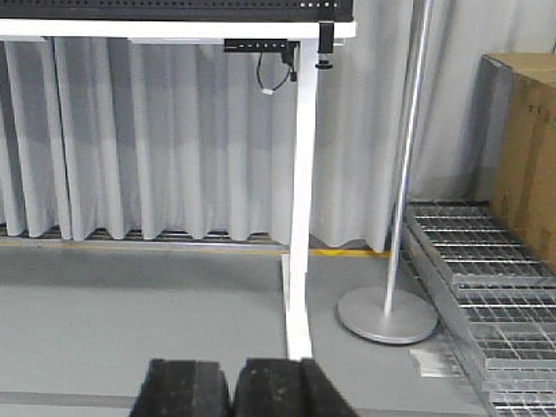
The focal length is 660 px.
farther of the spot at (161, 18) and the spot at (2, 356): the spot at (2, 356)
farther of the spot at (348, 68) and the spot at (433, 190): the spot at (433, 190)
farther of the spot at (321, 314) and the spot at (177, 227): the spot at (177, 227)
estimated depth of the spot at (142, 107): 7 ft
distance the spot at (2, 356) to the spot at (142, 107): 3 ft
